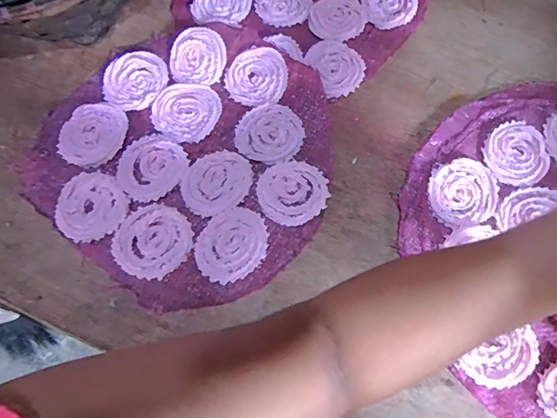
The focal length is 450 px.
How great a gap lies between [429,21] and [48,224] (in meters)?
0.500

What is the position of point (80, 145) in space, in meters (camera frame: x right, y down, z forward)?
(-0.219, -0.075, 0.539)

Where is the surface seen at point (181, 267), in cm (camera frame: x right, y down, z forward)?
(-9.5, 5.6, 48.7)

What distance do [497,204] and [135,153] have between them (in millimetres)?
400

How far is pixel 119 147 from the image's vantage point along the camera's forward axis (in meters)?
0.537

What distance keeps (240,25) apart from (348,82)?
162mm

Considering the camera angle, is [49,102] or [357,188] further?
[49,102]

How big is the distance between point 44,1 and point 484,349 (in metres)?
0.582

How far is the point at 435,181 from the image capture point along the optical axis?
45.4cm

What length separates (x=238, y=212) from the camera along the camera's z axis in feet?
1.604

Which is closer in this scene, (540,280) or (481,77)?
(540,280)

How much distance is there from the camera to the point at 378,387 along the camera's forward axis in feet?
0.999

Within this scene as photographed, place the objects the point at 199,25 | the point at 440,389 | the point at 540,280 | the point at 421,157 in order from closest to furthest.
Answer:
the point at 540,280 → the point at 440,389 → the point at 421,157 → the point at 199,25

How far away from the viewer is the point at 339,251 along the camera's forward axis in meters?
0.466

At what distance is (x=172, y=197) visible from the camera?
0.510 meters

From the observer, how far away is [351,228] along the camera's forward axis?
1.543ft

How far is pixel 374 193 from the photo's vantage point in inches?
18.79

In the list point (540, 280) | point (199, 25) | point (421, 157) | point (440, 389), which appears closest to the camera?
point (540, 280)

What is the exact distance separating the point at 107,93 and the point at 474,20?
0.463 m

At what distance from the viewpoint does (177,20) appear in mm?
580

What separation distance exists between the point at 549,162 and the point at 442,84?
0.151 meters

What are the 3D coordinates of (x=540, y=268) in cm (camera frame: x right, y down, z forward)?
(16.6, 3.8, 26.7)

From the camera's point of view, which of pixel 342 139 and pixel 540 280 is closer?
pixel 540 280
